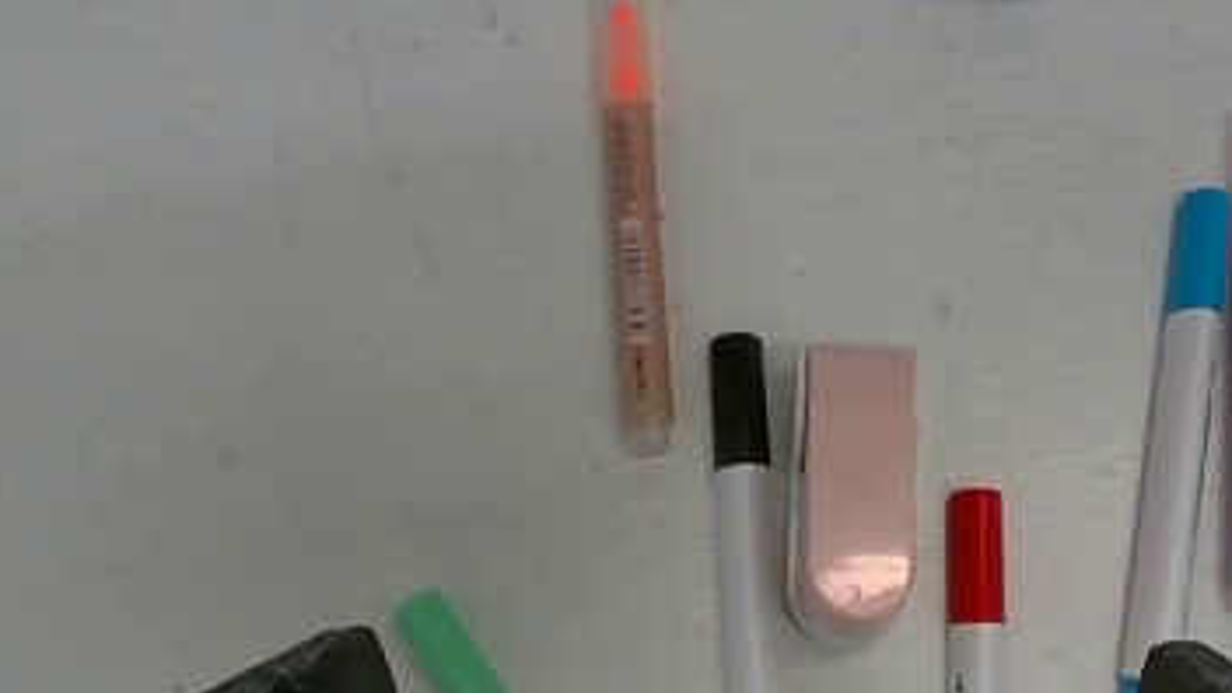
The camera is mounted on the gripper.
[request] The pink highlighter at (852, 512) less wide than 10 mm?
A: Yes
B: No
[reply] B
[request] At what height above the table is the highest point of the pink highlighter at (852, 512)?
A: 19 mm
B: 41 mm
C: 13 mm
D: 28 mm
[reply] B
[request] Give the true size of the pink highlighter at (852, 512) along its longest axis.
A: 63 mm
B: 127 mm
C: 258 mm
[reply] A
